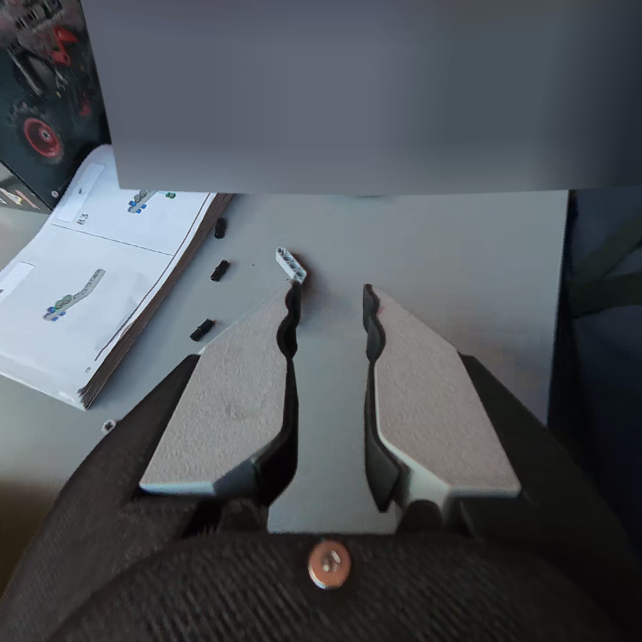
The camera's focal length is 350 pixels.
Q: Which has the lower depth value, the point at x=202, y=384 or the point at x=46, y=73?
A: the point at x=202, y=384
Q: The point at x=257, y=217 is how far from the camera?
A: 10.3 in
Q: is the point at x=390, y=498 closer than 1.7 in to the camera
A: no
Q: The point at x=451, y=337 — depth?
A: 7.9 in
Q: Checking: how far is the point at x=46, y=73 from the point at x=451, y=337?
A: 13.0 in
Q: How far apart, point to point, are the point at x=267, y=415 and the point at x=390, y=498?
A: 1.3 in
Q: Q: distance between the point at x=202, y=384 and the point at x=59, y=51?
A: 12.4 in
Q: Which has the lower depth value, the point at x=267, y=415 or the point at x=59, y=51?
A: the point at x=267, y=415
